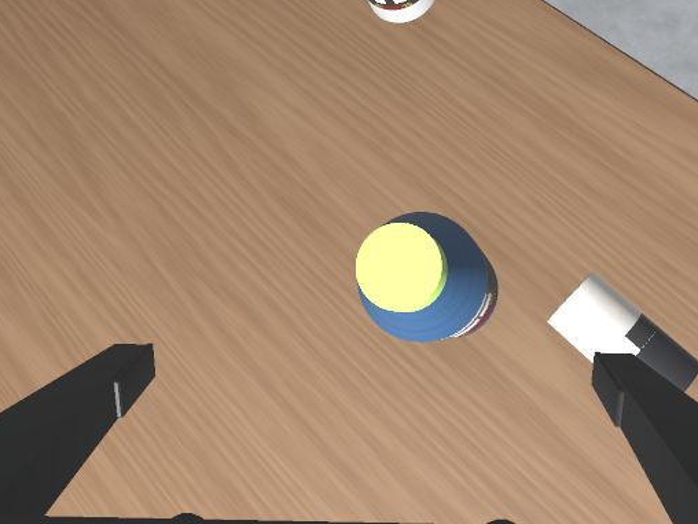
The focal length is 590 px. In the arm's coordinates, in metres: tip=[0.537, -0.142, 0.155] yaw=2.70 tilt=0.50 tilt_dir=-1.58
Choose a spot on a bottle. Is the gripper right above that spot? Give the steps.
Bottle: at (419, 277)
Spot straight below the gripper: (471, 341)
Error right in the image ~ -0.004 m
Error up in the image ~ 0.023 m
Image right, in the arm's axes = (cos(yaw), sin(yaw)) = (cos(2.70), sin(2.70)) = (-0.904, 0.427)
Image up, in the arm's axes = (-sin(yaw), cos(yaw)) = (-0.427, -0.904)
Move = error right * image right + error up * image up = -0.004 * (-0.904, 0.427) + 0.023 * (-0.427, -0.904) = (-0.006, -0.023) m
New position = tip + move = (0.537, -0.142) + (-0.006, -0.023) = (0.531, -0.165) m
Length of the move = sqrt((-0.006)**2 + (-0.023)**2) = 0.024 m
Lined up (within 0.02 m)? 0.024 >= 0.02, so no
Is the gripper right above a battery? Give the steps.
Battery: at (620, 332)
Spot straight below the gripper: (471, 341)
Error right in the image ~ 0.070 m
Error up in the image ~ 0.007 m
Image right, in the arm's axes = (cos(yaw), sin(yaw)) = (cos(2.70), sin(2.70)) = (-0.904, 0.427)
Image up, in the arm's axes = (-sin(yaw), cos(yaw)) = (-0.427, -0.904)
Move = error right * image right + error up * image up = 0.070 * (-0.904, 0.427) + 0.007 * (-0.427, -0.904) = (-0.066, 0.024) m
New position = tip + move = (0.537, -0.142) + (-0.066, 0.024) = (0.471, -0.118) m
Length of the move = sqrt((-0.066)**2 + 0.024**2) = 0.070 m
Lined up (within 0.02 m)? 0.070 >= 0.02, so no
